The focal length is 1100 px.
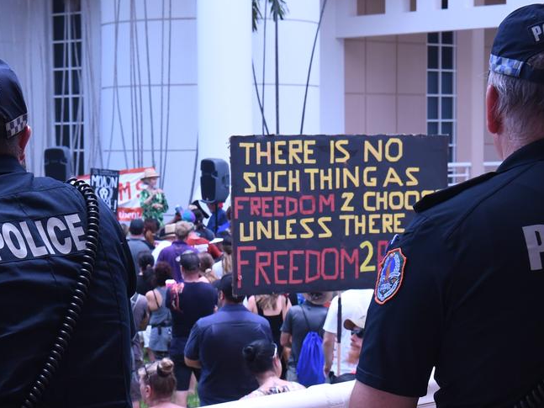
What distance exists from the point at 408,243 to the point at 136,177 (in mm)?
15958

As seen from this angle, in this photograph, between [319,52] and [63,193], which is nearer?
[63,193]

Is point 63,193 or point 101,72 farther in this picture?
point 101,72

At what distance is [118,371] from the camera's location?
2274mm

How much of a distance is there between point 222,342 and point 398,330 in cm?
609

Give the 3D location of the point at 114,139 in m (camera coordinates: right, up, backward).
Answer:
(-3.83, 1.58, -26.66)

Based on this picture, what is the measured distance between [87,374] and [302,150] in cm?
593

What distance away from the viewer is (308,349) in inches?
327

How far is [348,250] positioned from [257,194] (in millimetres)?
774

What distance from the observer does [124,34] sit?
84.5ft

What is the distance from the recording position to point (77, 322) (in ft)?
7.19

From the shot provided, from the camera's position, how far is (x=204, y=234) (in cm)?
1488

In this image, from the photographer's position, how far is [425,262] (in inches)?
79.7

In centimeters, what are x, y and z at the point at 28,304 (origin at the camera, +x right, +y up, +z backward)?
(-47, -19, -212)

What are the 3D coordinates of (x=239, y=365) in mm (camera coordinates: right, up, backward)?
(-240, -1172, -8020)

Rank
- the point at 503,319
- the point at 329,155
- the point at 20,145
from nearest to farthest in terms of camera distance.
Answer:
the point at 503,319 → the point at 20,145 → the point at 329,155

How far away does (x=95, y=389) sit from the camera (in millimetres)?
2219

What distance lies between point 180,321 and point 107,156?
17.7m

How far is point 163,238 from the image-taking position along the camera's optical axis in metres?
13.4

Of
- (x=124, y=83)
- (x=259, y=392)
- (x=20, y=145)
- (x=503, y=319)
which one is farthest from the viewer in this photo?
(x=124, y=83)

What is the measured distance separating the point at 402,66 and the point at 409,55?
1.46ft

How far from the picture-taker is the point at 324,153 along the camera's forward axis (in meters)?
8.11

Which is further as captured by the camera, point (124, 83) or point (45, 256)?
point (124, 83)
